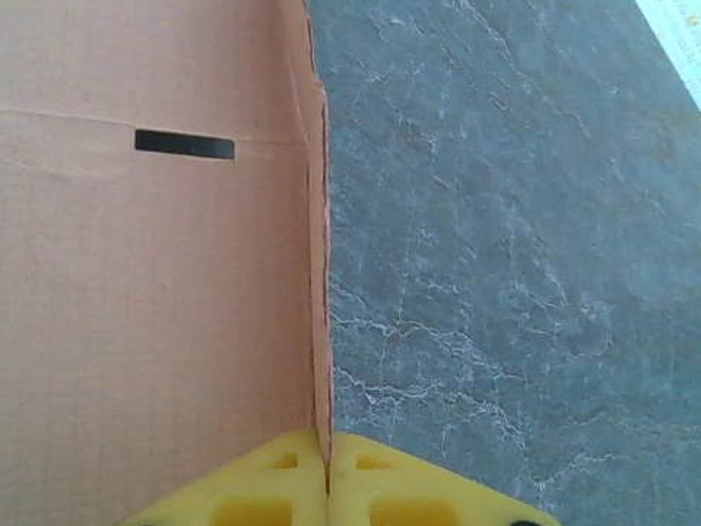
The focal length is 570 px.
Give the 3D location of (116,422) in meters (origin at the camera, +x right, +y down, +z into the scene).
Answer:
(-0.044, 0.030, 0.107)

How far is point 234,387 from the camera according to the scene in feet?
0.397

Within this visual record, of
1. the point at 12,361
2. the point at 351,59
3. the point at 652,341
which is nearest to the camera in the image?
the point at 12,361

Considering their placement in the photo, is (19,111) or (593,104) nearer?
(19,111)

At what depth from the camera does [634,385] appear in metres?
0.259

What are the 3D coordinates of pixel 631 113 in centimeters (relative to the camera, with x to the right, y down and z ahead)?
(15.2, -8.1, 31.1)

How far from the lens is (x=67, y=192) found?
0.356 ft

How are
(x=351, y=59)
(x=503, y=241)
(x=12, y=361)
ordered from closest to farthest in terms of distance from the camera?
(x=12, y=361)
(x=351, y=59)
(x=503, y=241)

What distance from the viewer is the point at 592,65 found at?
288 mm

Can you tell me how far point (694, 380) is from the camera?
0.996ft

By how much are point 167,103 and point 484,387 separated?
13.2cm

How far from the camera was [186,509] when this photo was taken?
0.068 meters

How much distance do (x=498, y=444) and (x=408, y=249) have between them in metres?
0.072

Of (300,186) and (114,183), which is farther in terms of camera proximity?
(300,186)

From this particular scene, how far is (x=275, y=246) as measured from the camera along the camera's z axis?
13.1cm

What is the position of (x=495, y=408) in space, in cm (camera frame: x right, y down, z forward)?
(4.8, 4.8, 19.3)

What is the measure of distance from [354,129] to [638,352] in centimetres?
18.3

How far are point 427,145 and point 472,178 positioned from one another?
0.024 meters

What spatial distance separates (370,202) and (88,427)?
9.8cm

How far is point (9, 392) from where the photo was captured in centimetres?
9.8

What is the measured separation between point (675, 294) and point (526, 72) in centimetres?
15.2

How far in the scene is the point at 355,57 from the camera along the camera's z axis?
17.5 cm
